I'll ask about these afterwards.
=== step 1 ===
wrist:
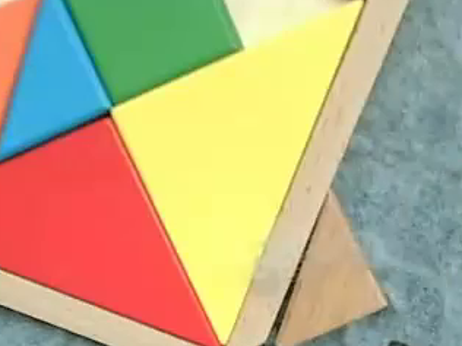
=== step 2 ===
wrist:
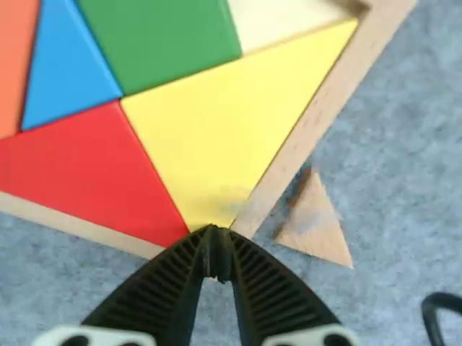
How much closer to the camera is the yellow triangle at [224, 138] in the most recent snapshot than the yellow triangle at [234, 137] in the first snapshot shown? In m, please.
0.071 metres
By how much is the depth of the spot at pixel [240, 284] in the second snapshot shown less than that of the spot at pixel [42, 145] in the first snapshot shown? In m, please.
0.085 metres
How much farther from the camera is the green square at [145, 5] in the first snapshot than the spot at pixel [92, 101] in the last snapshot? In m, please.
0.078 metres
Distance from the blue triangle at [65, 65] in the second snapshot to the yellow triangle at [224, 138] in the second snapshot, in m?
Approximately 0.048 metres
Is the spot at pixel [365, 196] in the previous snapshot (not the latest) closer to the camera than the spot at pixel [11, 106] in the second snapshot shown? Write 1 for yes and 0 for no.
0
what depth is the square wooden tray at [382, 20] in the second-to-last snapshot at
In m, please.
Approximately 0.164 metres
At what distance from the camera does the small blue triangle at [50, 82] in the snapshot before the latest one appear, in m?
Approximately 0.177 metres
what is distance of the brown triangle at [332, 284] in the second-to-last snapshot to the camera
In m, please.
Approximately 0.169 metres
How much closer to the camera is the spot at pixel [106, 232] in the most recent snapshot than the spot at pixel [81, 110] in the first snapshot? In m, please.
0.055 metres
